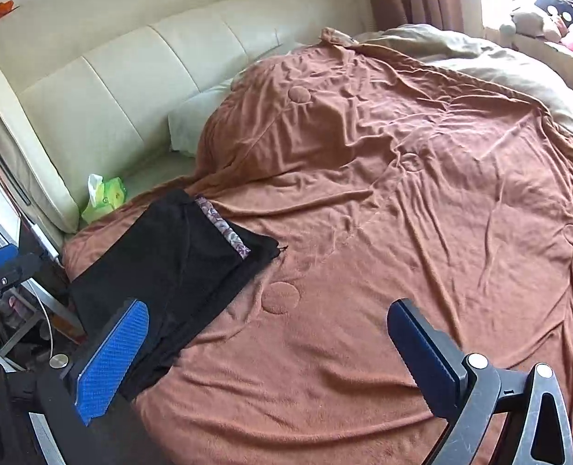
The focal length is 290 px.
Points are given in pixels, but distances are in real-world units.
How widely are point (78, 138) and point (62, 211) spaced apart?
21.1 cm

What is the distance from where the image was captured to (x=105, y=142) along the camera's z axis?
2.229 ft

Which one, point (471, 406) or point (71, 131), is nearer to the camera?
point (471, 406)

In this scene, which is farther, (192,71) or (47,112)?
(192,71)

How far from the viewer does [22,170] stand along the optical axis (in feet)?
1.658

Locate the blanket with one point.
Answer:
(411,231)

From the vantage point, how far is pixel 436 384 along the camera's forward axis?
7.8cm

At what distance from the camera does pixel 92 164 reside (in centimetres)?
66.5

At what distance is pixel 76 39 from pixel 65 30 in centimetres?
5.0

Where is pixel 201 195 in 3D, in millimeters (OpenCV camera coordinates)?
(-167, -73, 554)

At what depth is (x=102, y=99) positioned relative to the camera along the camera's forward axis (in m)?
0.642

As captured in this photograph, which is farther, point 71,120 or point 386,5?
point 386,5

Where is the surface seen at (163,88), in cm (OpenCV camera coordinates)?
(-38.6, -45.5, 77.7)

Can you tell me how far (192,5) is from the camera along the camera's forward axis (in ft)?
2.522

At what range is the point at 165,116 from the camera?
803mm

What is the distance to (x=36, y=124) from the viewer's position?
1.687 ft

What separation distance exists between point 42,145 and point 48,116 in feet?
0.272

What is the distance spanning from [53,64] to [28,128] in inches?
7.92
